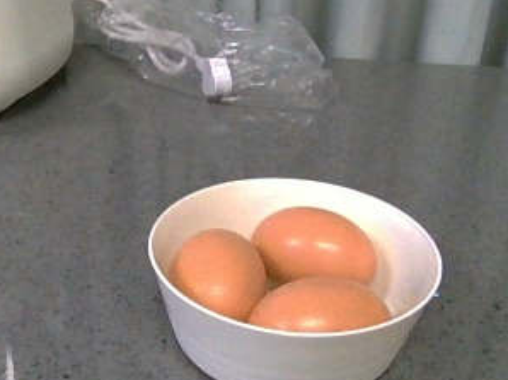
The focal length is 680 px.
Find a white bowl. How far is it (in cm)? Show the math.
Location: (278, 365)
Opposite edges: (161, 290), (435, 290)
Apparent size = 435 - 161 = 274 px
Actual size ≈ 10.3 cm
Depth = focal length × actual size / apparent size = 680 × 10.3 / 274 = 25.6 cm
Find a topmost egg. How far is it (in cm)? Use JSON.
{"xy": [305, 241], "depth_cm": 29.3}
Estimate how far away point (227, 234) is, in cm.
29.2
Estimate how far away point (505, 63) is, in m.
0.664
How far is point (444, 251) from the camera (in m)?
0.358
